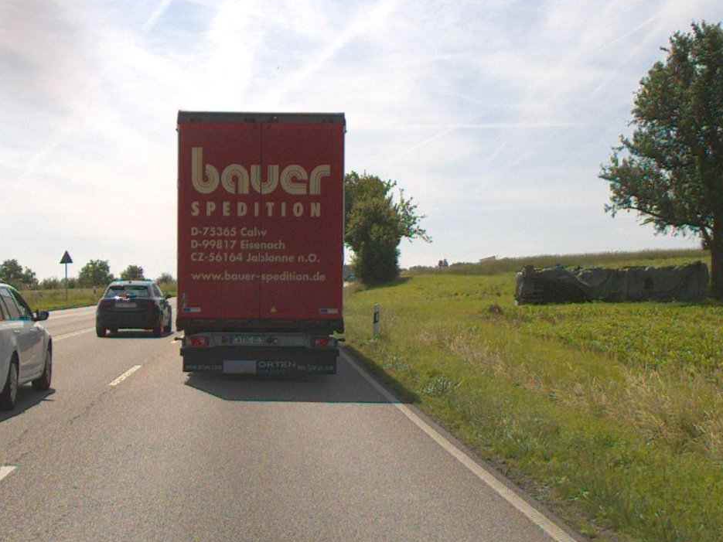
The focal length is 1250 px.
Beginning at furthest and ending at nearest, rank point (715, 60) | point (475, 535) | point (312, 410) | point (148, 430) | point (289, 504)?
point (715, 60) → point (312, 410) → point (148, 430) → point (289, 504) → point (475, 535)

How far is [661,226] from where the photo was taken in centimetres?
5823

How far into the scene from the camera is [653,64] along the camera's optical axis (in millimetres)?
59994

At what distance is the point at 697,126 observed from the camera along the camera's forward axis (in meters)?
55.2

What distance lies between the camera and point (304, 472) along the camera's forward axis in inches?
390

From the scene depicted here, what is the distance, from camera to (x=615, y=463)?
33.3 feet

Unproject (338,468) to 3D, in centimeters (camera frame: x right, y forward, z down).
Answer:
(-19, 1017, 153)

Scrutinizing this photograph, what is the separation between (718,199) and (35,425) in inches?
1769

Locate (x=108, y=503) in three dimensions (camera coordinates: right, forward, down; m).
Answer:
(-1.73, 8.42, 1.52)

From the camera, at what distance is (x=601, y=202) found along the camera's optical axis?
189ft

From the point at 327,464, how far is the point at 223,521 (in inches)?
101

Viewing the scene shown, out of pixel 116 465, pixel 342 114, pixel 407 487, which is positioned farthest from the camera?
pixel 342 114

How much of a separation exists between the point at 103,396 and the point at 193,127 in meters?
4.40

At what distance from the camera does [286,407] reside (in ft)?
49.4

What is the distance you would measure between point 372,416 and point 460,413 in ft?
3.36

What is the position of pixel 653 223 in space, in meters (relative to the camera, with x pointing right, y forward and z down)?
(13.29, 58.67, -2.10)

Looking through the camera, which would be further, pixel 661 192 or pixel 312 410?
pixel 661 192

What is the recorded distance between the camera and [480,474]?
33.0ft

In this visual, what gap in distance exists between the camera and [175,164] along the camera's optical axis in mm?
18200

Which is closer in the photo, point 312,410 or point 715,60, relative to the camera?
point 312,410

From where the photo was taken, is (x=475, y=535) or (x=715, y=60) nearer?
(x=475, y=535)

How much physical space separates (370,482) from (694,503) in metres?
2.35

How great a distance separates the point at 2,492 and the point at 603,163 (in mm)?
50689
